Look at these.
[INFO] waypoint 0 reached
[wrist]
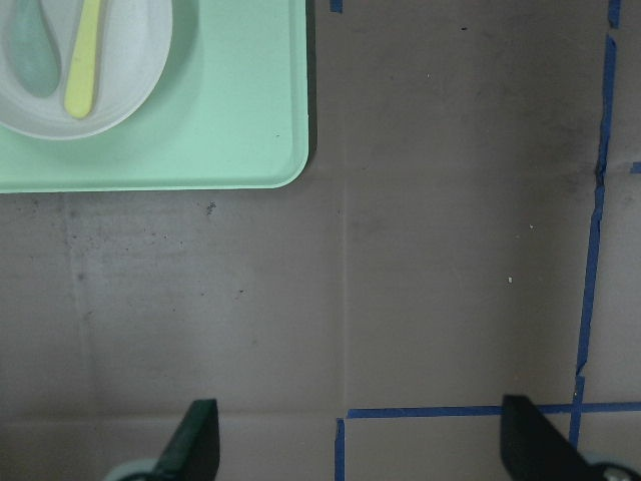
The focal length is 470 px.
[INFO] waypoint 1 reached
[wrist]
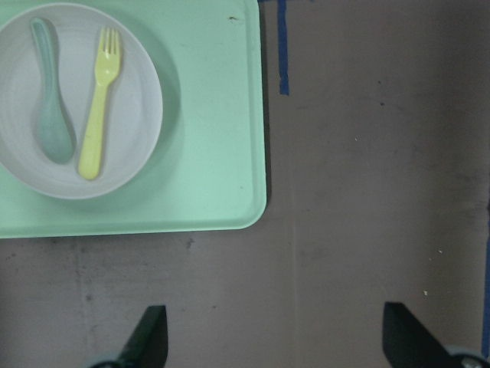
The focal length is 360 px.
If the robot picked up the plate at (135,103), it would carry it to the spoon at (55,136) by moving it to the left in the frame.
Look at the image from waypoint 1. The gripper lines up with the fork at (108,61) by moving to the left.
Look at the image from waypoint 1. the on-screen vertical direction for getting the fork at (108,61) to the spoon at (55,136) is down
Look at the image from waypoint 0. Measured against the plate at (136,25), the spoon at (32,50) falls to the left in the image.
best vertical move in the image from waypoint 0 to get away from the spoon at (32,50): down
